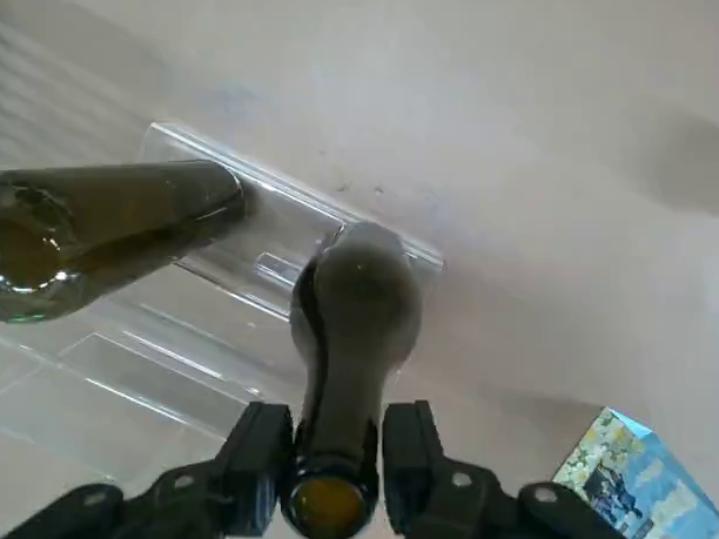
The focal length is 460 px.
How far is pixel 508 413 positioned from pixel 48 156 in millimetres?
523

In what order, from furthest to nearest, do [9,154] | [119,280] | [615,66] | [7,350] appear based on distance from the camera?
1. [7,350]
2. [9,154]
3. [615,66]
4. [119,280]

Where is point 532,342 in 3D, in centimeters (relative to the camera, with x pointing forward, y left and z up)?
(44.9, -17.3, -7.3)

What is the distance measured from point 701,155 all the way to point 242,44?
1.380 feet

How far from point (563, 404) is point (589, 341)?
73mm

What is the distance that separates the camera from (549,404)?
1.516ft

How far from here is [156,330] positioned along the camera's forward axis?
47.5 cm

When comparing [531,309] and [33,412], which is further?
[33,412]

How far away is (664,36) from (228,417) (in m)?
0.548

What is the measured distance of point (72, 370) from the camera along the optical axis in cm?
49.3

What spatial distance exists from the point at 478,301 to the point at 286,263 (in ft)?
0.631

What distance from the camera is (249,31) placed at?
0.403 metres

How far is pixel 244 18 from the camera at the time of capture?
40.1 centimetres

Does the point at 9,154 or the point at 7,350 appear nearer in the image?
the point at 9,154

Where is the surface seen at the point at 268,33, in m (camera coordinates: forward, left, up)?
(0.402, 0.080, 0.207)

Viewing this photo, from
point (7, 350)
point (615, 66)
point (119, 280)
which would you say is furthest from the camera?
point (7, 350)

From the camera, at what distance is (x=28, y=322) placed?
0.695ft

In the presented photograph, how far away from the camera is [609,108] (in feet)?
1.297

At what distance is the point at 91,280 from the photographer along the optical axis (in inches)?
8.63

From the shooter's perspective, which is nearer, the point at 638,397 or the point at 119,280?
the point at 119,280

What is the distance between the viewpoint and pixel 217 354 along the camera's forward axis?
47.6 centimetres

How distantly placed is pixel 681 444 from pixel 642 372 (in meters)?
0.097

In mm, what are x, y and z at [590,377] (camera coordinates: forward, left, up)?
(453, -235, -110)
